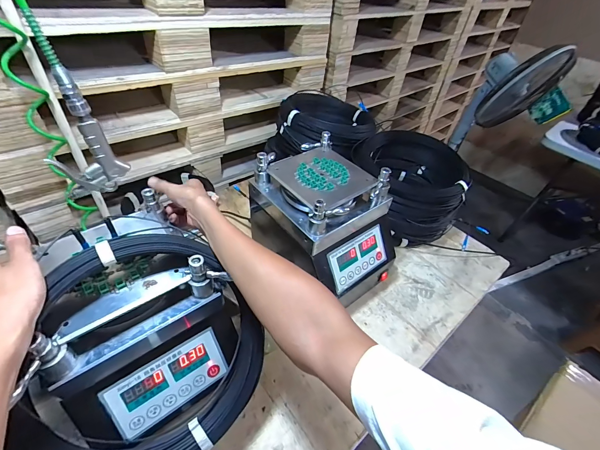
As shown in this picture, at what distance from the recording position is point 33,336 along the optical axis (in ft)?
0.960

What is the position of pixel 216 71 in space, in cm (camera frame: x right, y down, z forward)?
(-24.8, -45.3, 86.2)

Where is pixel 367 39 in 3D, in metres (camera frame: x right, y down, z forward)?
(0.360, -0.985, 1.547)

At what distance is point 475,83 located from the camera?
2139 mm

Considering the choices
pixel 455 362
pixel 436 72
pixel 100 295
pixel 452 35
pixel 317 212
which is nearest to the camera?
pixel 100 295

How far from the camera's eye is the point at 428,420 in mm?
219

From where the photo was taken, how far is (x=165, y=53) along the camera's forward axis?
0.754m

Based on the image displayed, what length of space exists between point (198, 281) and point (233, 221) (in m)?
0.477

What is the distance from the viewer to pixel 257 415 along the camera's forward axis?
52.2 centimetres

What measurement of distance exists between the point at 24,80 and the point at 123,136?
0.217 m

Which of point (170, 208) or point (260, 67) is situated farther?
point (260, 67)

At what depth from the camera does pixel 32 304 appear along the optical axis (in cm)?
28.7

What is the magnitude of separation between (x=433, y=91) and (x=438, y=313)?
5.532 feet

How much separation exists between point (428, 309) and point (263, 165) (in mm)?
521

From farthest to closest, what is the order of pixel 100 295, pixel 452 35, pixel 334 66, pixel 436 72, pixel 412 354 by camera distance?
1. pixel 436 72
2. pixel 452 35
3. pixel 334 66
4. pixel 412 354
5. pixel 100 295

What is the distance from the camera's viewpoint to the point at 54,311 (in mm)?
336

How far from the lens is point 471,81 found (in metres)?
2.172

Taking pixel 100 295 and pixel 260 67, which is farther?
pixel 260 67

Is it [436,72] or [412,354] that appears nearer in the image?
[412,354]

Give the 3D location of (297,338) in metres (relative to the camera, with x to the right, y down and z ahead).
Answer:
(-0.003, 0.118, 0.303)

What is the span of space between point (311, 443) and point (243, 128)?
98.3 cm

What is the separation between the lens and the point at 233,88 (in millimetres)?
1151

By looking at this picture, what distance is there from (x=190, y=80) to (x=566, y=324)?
2.356m
